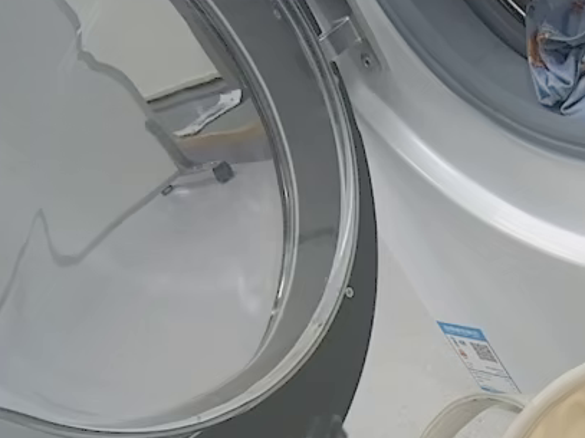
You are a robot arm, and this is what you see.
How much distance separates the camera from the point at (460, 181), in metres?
0.605m
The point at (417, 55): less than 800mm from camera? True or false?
true
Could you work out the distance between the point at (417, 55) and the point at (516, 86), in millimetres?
77mm
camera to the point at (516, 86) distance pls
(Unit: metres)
0.531m
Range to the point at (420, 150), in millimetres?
620mm
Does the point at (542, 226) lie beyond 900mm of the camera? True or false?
false
